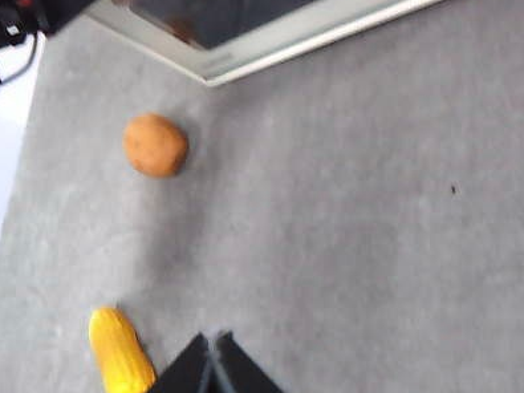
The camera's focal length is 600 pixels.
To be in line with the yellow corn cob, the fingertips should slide 8.2 centimeters left.
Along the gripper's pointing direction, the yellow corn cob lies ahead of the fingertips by 35.9 centimeters.
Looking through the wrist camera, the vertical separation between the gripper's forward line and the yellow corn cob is 25.8 centimeters down.
